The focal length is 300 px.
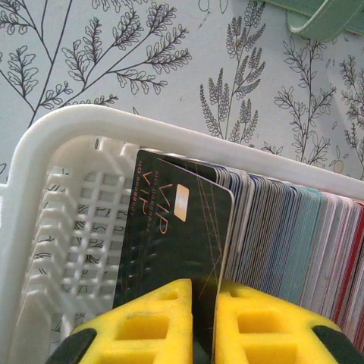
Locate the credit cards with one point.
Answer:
(318, 242)

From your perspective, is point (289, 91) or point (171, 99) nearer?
point (171, 99)

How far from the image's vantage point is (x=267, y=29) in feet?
0.50

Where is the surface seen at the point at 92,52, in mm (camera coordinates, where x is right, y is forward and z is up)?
(-37, 123, 54)

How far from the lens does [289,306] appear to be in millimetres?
71

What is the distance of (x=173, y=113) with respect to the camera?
0.14 m

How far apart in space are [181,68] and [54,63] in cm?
5.4

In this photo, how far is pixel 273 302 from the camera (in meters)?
0.07

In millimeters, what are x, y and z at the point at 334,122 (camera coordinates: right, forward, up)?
(96, 180, 38)

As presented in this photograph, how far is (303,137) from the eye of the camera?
173 millimetres

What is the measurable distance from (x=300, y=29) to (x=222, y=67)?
4.5 cm

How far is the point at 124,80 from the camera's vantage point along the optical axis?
13.0 cm

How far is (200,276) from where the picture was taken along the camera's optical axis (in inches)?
3.13

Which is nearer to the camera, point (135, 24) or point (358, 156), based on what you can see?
point (135, 24)

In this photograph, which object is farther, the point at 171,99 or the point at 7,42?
the point at 171,99

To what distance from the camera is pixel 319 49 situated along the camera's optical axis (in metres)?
0.17

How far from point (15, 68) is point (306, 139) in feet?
0.50

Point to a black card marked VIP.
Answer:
[174, 227]

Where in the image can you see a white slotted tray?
(45, 152)

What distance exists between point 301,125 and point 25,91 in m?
0.14
